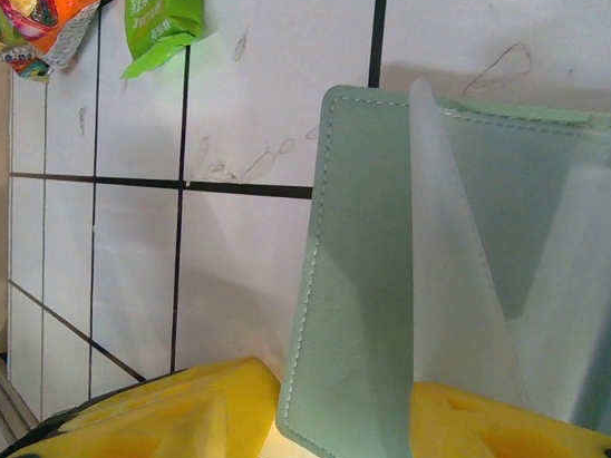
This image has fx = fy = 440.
(1) How far does the camera sit from the surface at x=479, y=21?
Solution: 10.2 cm
(2) In this photo, does the surface at x=143, y=311 lie less than 9 cm from the point the shot was taken from? Answer yes or no.
Solution: no
(3) Distance of the surface at x=109, y=390 from the lens?
Solution: 25.1 cm
(4) is the surface at x=245, y=285 behind the surface at x=296, y=418 depth-wise
Answer yes or no.
Solution: yes
(5) Find the distance between the surface at x=360, y=59 and the camera.
Solution: 12.6 cm
